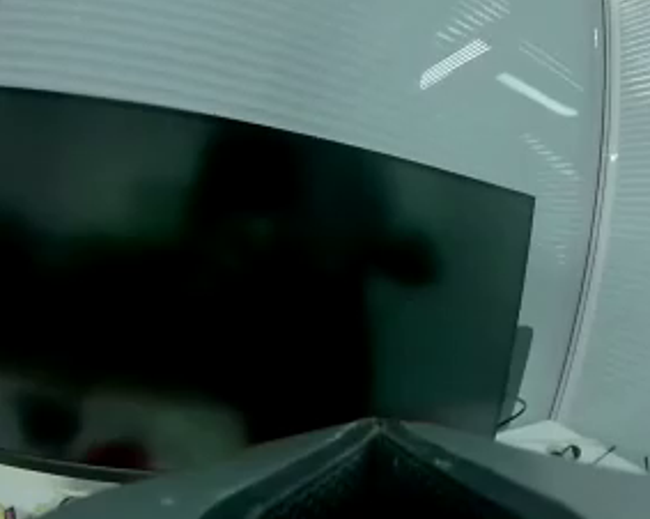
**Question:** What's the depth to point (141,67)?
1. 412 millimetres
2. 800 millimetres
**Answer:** 1. 412 millimetres

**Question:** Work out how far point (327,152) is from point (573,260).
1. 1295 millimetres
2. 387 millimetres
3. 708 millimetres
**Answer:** 3. 708 millimetres

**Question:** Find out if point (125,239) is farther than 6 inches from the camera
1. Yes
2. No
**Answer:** 1. Yes

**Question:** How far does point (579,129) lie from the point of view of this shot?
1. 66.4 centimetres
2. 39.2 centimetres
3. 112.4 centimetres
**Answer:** 1. 66.4 centimetres

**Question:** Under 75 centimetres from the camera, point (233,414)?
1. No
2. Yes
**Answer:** 2. Yes

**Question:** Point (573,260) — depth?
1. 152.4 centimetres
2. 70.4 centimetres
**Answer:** 2. 70.4 centimetres

